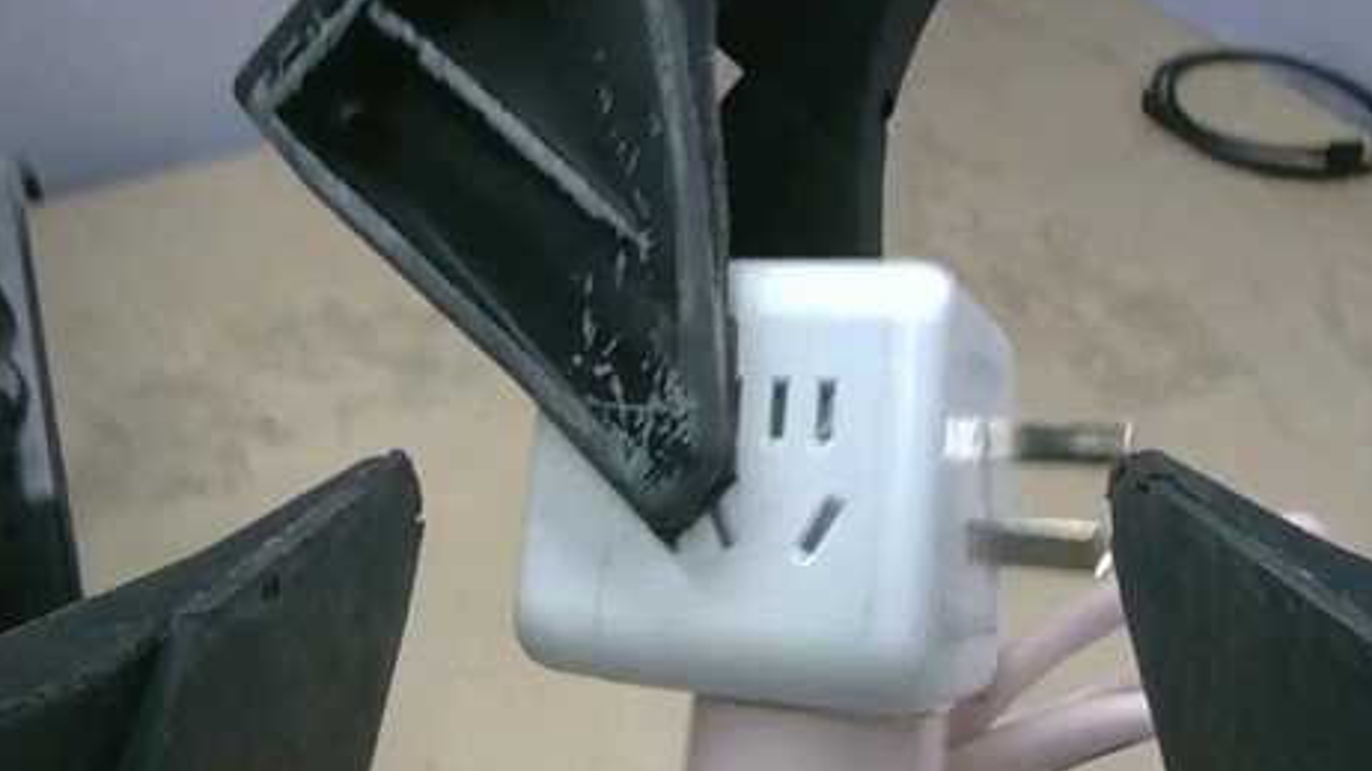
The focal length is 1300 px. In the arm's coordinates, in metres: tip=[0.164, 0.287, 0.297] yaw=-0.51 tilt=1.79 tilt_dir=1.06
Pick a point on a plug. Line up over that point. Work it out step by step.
Plug: pixel (816, 611)
Spot straight below the gripper: (766, 576)
Gap right in the picture ≈ 0.006 m
Gap up in the picture ≈ -0.002 m
Picture right, in the arm's axes = (cos(yaw), sin(yaw)) = (cos(-0.51), sin(-0.51)) = (0.873, -0.488)
Picture up, in the arm's axes = (-sin(yaw), cos(yaw)) = (0.488, 0.873)
Move = gap right × picture right + gap up × picture up = 0.006 × (0.873, -0.488) + (-0.002) × (0.488, 0.873) = (0.004, -0.005) m
Target = tip + move = (0.164, 0.287) + (0.004, -0.005) = (0.168, 0.282) m
Distance to move = √(0.004² + (-0.005)²) = 0.006 m
Lined up to begin with (within 0.02 m)? 0.006 < 0.02, so yes
